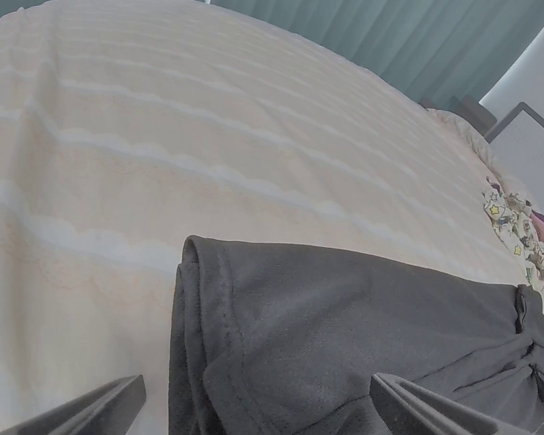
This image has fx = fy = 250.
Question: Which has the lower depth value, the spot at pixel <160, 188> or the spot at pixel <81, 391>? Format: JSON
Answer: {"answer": "spot at pixel <81, 391>"}

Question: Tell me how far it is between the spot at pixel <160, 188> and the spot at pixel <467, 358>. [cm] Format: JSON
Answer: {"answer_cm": 25.6}

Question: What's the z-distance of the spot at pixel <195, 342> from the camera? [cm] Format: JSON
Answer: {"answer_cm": 8.7}

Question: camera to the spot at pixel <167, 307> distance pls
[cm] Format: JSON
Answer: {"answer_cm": 9.9}

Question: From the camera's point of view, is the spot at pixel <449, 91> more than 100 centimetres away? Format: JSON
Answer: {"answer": true}

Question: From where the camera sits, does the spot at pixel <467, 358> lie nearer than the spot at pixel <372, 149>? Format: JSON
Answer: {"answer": true}

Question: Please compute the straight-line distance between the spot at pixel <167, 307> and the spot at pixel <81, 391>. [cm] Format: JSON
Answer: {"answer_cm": 5.1}

